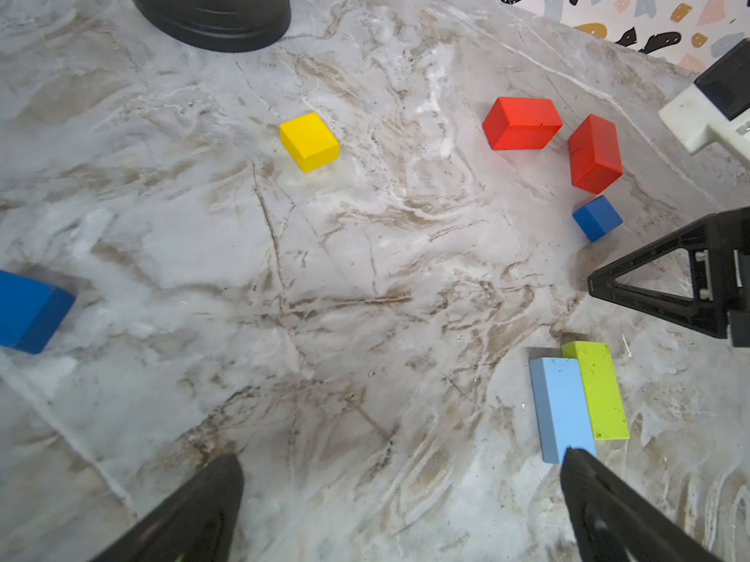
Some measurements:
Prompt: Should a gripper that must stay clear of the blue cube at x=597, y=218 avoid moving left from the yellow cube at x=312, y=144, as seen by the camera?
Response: no

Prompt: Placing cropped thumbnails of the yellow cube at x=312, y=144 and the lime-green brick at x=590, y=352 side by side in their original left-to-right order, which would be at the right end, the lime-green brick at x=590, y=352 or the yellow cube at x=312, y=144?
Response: the lime-green brick

